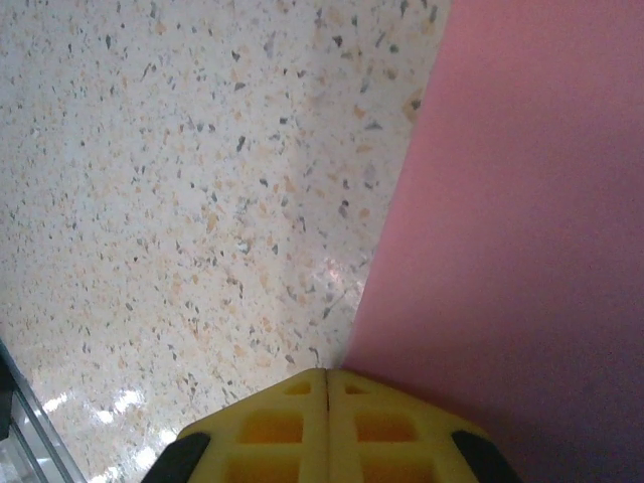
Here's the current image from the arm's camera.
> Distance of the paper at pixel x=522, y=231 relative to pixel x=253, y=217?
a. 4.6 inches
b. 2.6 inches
b
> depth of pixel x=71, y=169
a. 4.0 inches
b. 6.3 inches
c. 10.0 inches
b
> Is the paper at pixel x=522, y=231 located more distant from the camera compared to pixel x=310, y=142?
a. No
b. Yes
a
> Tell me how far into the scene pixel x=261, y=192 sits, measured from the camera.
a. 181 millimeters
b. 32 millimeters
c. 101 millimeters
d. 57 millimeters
c
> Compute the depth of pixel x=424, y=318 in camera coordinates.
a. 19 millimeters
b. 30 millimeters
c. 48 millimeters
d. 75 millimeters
d
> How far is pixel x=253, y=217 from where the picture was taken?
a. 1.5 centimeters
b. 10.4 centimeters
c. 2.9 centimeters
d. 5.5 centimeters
b
